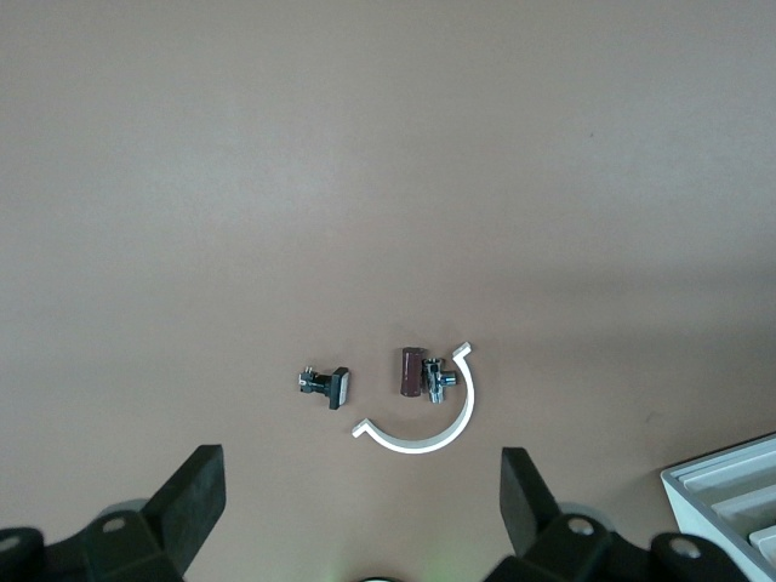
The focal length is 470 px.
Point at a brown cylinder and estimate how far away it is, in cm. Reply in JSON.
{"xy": [410, 354], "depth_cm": 61.5}
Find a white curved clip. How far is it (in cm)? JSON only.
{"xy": [410, 448], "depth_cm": 64.4}
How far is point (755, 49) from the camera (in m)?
0.556
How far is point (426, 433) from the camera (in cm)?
65.4
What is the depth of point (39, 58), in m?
0.597
